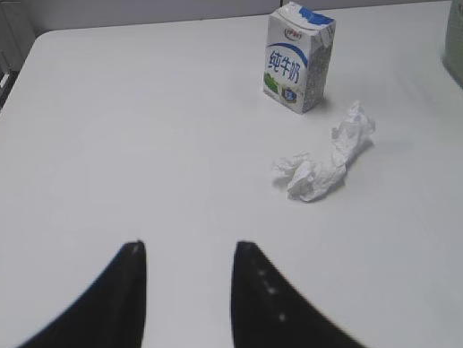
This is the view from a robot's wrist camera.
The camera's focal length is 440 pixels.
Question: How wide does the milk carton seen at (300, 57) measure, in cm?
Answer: approximately 7.0 centimeters

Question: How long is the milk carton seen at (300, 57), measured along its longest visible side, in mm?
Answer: approximately 112 millimeters

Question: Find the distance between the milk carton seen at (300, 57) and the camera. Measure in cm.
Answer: approximately 46.5 centimeters

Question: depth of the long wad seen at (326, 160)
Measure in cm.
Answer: approximately 45.7 centimeters

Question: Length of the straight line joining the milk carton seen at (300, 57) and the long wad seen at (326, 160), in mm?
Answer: approximately 111 millimeters

